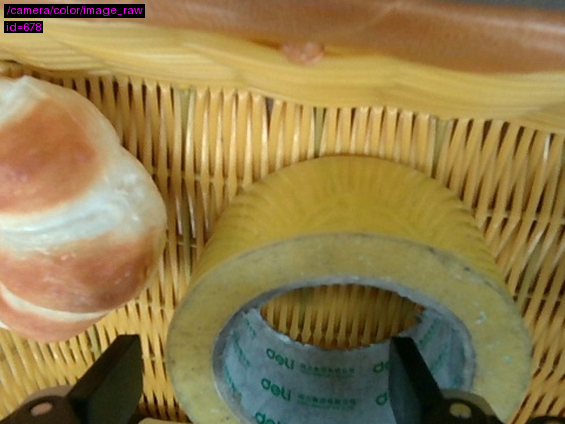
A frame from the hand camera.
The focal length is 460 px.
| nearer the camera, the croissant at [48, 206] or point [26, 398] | the croissant at [48, 206] |
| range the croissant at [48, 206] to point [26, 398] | 6.1 in |
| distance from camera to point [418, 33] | 3.3 in |
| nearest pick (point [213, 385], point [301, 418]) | point [213, 385] |
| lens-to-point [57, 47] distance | 4.8 in |
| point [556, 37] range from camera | 3.2 in |
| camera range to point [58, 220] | 5.1 in |
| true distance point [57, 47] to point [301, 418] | 5.9 in |
